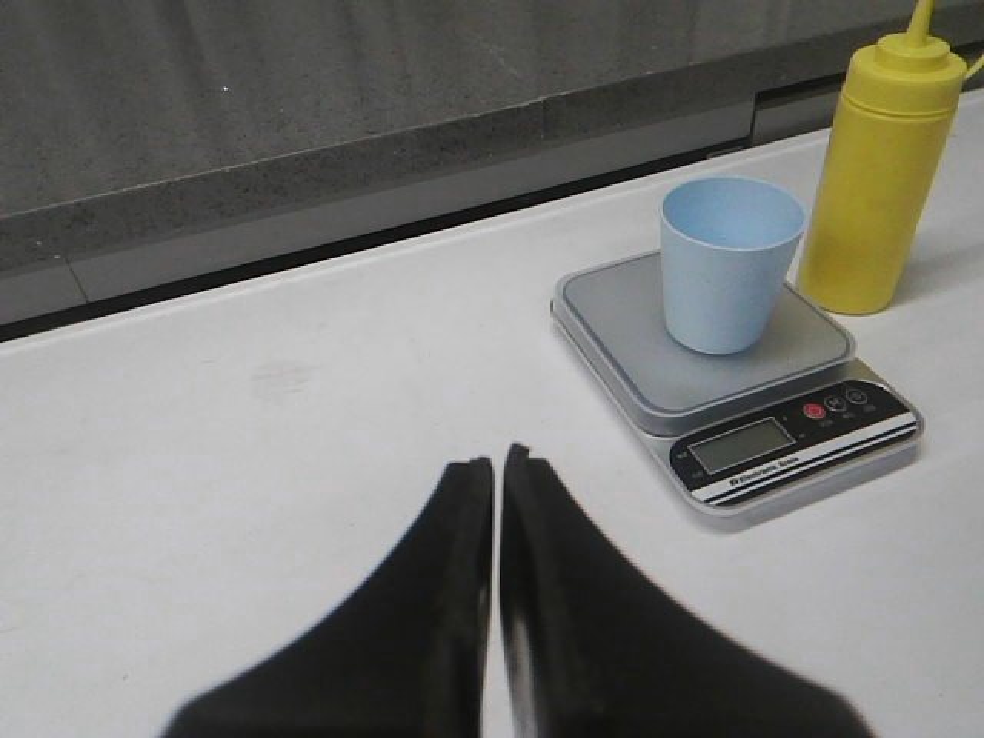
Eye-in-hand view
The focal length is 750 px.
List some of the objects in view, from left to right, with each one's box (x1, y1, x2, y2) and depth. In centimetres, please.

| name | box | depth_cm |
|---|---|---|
| silver digital kitchen scale | [552, 252, 922, 526] | 42.5 |
| light blue cup | [661, 177, 806, 354] | 45.3 |
| yellow squeeze bottle | [798, 0, 981, 314] | 41.4 |

